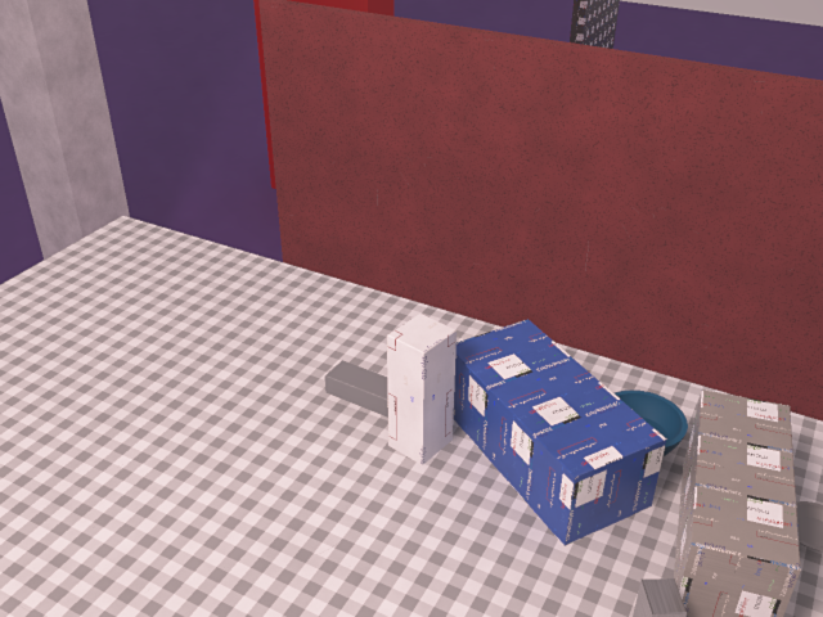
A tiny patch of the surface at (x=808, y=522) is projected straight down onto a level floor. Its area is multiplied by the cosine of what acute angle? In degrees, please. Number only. 2
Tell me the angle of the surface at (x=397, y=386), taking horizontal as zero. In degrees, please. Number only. 90
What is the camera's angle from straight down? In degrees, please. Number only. 56
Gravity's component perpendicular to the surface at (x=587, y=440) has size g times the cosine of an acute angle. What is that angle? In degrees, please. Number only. 0
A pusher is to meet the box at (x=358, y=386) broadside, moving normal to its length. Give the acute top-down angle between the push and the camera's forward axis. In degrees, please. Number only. 31
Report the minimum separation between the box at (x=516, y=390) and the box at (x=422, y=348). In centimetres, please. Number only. 1.5
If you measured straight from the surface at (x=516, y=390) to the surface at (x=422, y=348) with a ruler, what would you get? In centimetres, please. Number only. 9.0
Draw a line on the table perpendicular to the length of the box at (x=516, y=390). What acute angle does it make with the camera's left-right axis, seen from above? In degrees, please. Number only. 28
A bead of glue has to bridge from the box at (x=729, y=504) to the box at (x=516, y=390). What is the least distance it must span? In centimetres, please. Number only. 2.2
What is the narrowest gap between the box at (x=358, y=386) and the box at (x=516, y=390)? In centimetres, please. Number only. 2.8
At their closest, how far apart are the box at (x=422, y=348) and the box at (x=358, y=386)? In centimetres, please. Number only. 1.4
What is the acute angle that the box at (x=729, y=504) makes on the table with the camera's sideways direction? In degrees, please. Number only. 72
